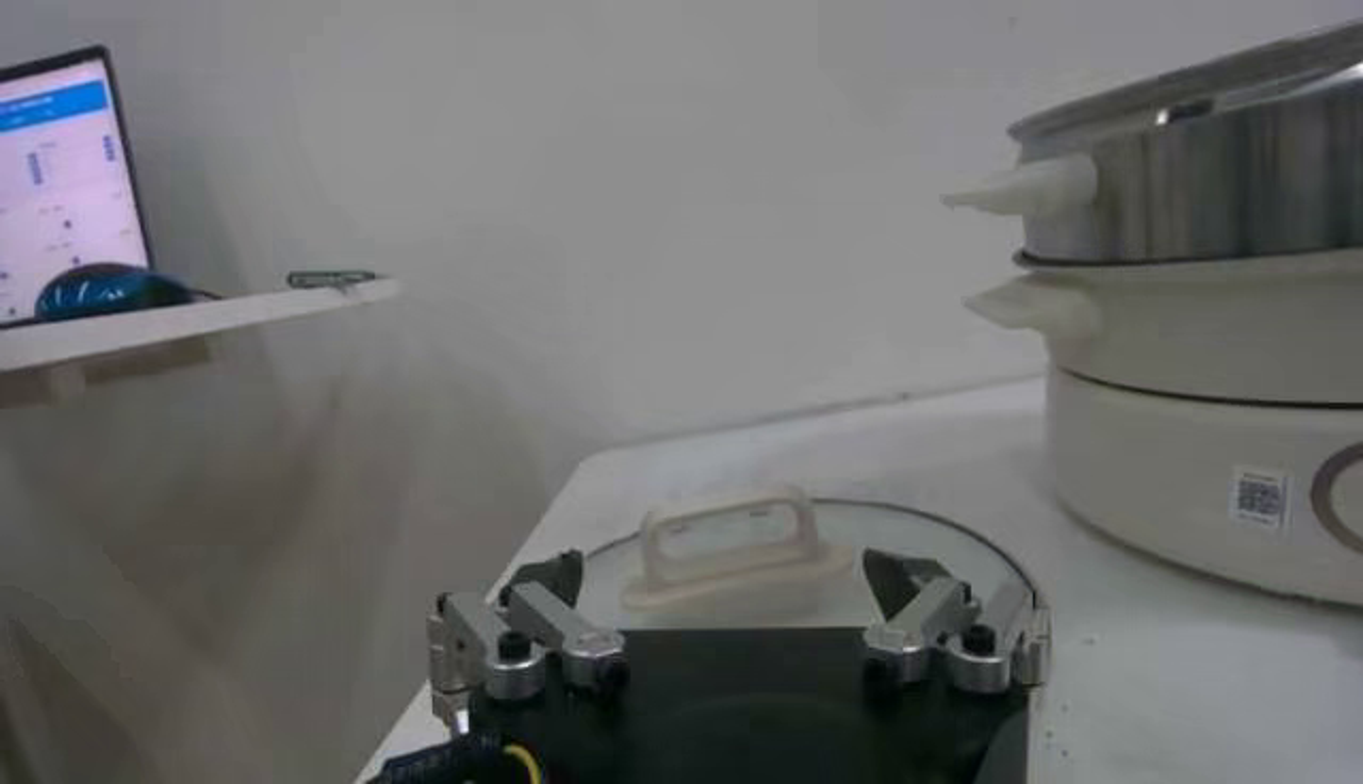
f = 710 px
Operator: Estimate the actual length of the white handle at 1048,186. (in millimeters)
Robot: 78mm.
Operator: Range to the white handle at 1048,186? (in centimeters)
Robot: 31.4cm.
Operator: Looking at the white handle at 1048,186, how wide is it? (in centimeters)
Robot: 2.4cm.
